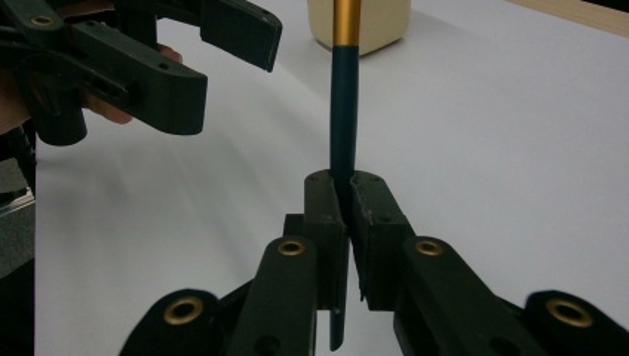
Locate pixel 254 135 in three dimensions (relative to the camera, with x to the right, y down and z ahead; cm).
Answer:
(-4.7, -3.4, 25.6)

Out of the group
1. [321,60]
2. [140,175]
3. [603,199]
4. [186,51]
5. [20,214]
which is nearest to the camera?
[603,199]

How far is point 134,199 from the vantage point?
225mm

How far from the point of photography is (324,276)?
75 mm

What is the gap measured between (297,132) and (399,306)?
7.61 inches

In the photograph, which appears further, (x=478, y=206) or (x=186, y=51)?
(x=186, y=51)

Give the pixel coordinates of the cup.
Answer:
(364, 22)

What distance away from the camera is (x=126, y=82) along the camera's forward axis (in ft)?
0.298

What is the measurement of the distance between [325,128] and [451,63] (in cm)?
14.0

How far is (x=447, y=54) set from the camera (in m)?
0.303

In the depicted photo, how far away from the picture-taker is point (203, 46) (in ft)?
1.209

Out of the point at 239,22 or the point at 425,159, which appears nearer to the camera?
the point at 239,22

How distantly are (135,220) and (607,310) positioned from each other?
26.3 cm

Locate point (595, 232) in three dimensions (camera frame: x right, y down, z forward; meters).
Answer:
(0.152, 0.029, 0.172)

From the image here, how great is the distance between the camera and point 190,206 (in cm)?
21.5

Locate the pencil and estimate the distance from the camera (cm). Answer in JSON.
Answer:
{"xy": [344, 111], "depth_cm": 7.9}

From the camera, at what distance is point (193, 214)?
0.210 m

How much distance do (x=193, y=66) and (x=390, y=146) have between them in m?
0.234

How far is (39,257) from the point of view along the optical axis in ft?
0.661
